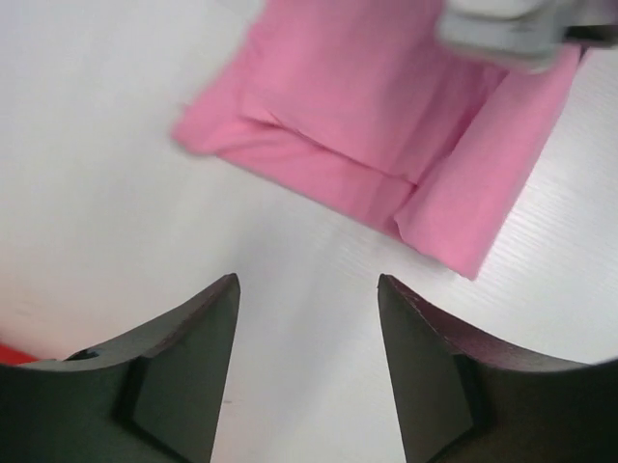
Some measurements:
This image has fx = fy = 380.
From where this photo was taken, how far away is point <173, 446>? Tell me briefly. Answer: The distance between the lens and point <173, 446> is 8.2cm.
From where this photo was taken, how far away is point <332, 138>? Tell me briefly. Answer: The distance between the lens and point <332, 138> is 29.5cm.
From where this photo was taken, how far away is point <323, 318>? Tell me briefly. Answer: The distance between the lens and point <323, 318> is 31.2cm.
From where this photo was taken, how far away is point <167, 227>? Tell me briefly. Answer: The distance between the lens and point <167, 227> is 32.1cm.
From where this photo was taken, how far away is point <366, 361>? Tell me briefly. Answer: The distance between the lens and point <366, 361> is 31.0cm.
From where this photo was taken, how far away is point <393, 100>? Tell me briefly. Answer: The distance between the lens and point <393, 100> is 29.0cm.
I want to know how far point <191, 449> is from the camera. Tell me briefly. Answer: The distance from the camera to point <191, 449> is 9.4cm.
